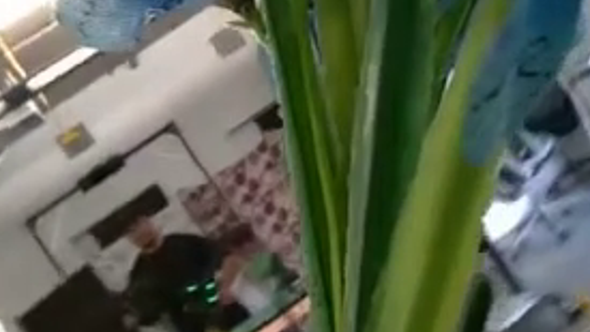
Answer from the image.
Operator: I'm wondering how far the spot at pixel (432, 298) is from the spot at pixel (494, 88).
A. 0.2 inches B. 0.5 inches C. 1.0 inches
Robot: C
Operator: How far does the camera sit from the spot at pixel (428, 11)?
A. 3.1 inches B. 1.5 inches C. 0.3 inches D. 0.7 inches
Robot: A
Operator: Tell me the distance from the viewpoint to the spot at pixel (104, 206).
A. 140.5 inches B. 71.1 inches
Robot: A
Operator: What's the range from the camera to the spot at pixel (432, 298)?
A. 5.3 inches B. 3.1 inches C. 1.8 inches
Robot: B
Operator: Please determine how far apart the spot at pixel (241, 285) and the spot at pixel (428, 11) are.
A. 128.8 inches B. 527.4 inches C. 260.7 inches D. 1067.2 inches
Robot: A
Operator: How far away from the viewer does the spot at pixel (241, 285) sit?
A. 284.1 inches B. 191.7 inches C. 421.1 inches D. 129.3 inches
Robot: D
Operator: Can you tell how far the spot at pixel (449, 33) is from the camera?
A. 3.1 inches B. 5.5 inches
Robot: A
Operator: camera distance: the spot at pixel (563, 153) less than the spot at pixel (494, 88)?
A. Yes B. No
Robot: B
